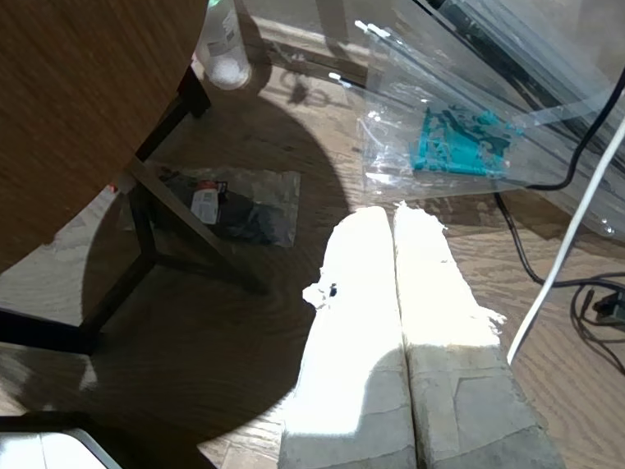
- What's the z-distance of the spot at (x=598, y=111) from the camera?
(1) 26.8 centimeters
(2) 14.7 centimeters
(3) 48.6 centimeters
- 3
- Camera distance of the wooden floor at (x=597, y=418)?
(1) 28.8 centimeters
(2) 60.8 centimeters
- 2
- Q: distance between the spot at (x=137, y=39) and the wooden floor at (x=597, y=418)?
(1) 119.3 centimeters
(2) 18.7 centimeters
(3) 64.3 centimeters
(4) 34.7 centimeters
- 3
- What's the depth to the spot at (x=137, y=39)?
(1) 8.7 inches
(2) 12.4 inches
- 1
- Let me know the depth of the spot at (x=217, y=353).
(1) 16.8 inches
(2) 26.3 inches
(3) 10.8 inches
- 2
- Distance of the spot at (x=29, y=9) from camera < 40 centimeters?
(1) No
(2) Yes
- 2
